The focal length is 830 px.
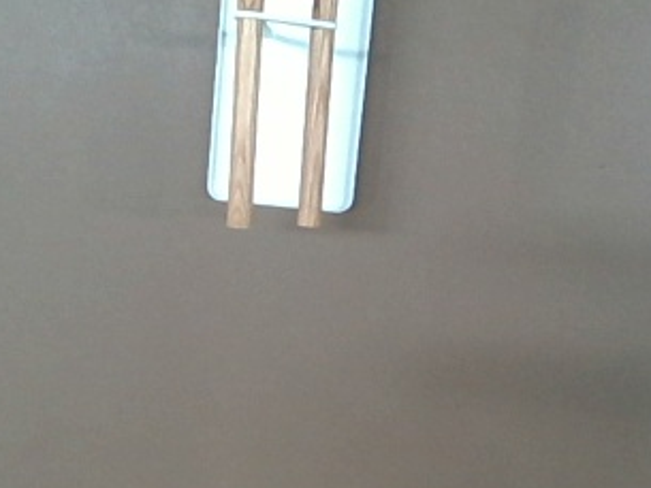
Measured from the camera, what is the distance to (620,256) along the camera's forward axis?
0.60m

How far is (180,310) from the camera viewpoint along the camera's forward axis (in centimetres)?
62.4

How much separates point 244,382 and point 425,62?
272mm

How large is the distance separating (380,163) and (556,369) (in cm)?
20.3

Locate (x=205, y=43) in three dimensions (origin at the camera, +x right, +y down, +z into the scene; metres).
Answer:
(-0.085, -0.142, 0.594)

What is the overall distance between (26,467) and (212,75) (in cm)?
34.1

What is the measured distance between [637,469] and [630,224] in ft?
0.62

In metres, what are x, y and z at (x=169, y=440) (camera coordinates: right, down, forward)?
(-0.122, 0.154, 0.639)

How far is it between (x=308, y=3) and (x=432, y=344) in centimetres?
26.2

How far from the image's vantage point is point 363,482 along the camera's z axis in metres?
0.64

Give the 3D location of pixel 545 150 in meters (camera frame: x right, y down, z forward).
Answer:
(0.157, -0.066, 0.594)

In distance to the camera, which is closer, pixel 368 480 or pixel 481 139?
pixel 481 139

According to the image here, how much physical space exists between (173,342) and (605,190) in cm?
33.7

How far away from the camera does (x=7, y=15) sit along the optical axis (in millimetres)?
598

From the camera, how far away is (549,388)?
0.62 metres

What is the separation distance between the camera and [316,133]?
50.1 centimetres

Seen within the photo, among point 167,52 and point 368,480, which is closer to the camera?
point 167,52

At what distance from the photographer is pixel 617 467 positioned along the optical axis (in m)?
0.62

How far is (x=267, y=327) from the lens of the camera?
2.041ft

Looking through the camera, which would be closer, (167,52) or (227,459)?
(167,52)

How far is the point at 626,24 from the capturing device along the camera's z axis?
578mm
